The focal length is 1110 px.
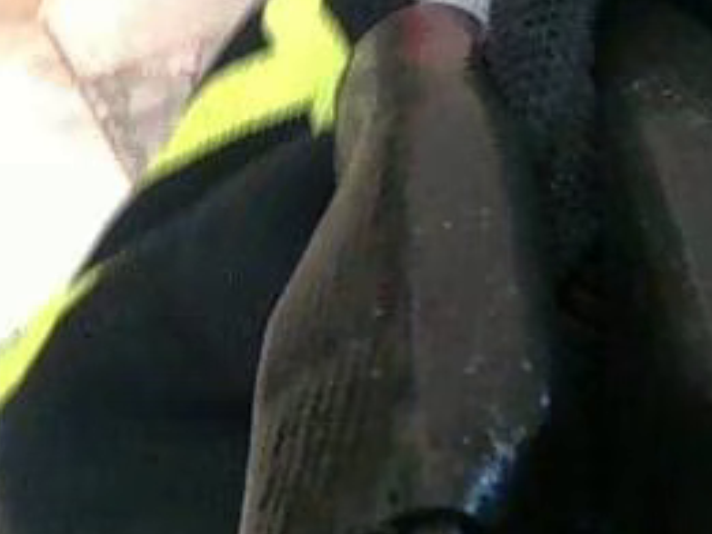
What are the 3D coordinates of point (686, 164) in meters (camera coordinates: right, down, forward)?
(0.020, -0.006, 0.065)

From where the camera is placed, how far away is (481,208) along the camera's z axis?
2.42 inches

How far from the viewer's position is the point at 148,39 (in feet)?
3.359

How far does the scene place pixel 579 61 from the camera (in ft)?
0.242

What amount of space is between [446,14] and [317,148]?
26mm

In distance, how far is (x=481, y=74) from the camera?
7.3cm

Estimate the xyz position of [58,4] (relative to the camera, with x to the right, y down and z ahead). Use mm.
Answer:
(-280, -248, 1019)

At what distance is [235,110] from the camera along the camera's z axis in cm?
12.2

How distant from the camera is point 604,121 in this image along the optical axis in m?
0.072

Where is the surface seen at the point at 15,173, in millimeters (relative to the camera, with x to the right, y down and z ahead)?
(-285, -80, 923)

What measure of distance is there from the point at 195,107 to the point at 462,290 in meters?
0.077

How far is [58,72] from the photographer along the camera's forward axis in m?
0.981

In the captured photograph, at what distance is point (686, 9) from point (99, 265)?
0.072 metres

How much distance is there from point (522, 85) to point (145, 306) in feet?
0.188

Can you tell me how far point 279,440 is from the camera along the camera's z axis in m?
0.064

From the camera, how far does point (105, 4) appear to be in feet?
3.386
